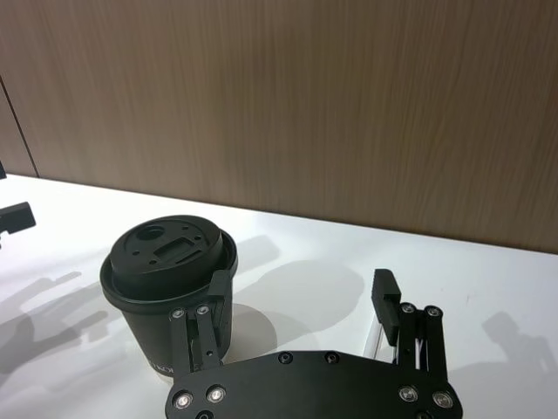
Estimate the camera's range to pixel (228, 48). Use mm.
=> Roughly 387 millimeters from the viewpoint.
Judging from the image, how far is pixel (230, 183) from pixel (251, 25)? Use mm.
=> 198 millimeters or so.
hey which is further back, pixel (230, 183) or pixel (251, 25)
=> Looks like pixel (230, 183).
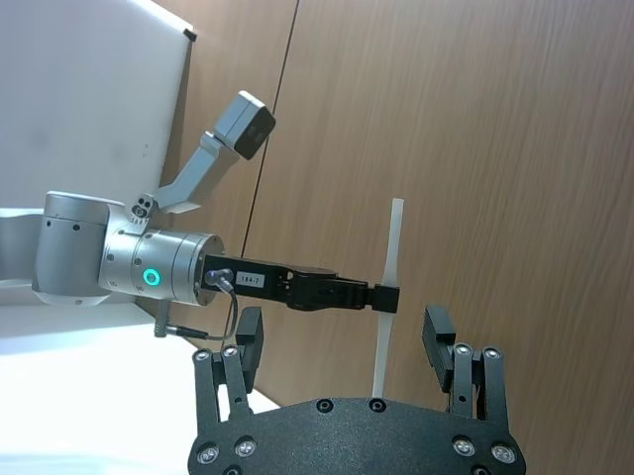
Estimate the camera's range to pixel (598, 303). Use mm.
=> Roughly 377 millimeters from the viewpoint.
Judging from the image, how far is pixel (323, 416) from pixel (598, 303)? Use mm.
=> 378 millimeters or so.
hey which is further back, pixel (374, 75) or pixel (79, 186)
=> Looks like pixel (79, 186).
